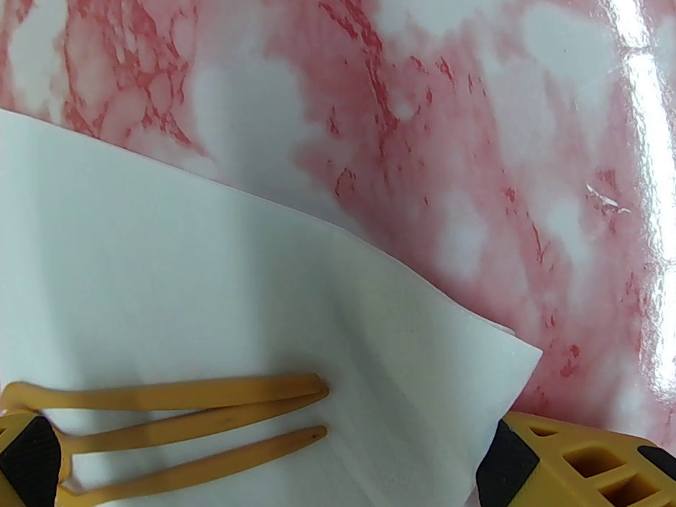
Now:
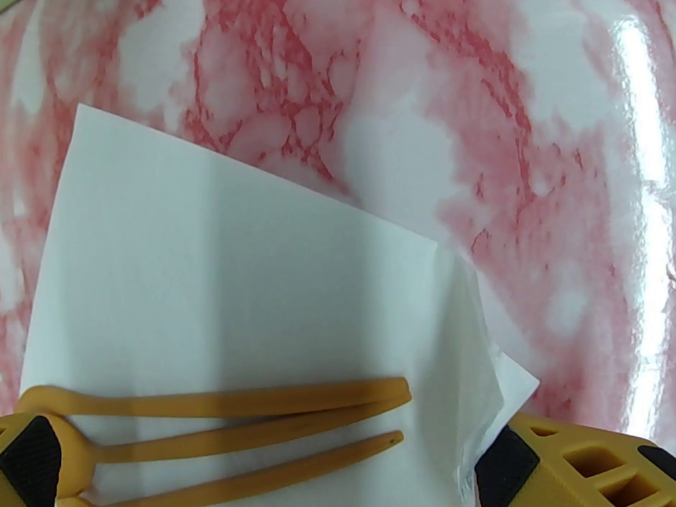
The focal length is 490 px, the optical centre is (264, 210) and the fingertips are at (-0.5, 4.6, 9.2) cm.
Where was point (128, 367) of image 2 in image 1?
[76, 358]
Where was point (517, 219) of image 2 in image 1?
[381, 151]
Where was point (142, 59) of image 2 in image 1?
[26, 61]
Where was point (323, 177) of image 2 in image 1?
[181, 142]
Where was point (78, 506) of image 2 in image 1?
[62, 495]
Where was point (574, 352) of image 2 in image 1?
[480, 296]
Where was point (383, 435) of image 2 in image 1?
[306, 429]
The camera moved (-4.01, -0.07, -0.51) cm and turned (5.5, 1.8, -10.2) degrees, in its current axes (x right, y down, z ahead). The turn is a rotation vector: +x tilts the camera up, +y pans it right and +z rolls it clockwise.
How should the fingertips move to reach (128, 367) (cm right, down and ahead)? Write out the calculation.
Same point in image 1: (76, 358)
Lens distortion: too large to triangulate
Depth by eye: about 16.6 cm
Right of the camera: about -4.9 cm
Down from the camera: about 5.7 cm
Offset = (right, down, depth) - fingertips = (-4.9, 5.7, 16.6) - (-0.5, 4.6, 9.2) = (-4.4, 1.1, 7.4) cm
Is that point where the fingertips would close? no
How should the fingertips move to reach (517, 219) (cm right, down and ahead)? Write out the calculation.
Same point in image 1: (381, 151)
Lens distortion: too large to triangulate
Depth by eye: about 11.0 cm
Right of the camera: about 6.4 cm
Down from the camera: about 0.2 cm
Offset = (right, down, depth) - fingertips = (6.4, 0.2, 11.0) - (-0.5, 4.6, 9.2) = (6.9, -4.4, 1.8) cm
Is that point where the fingertips would close? no
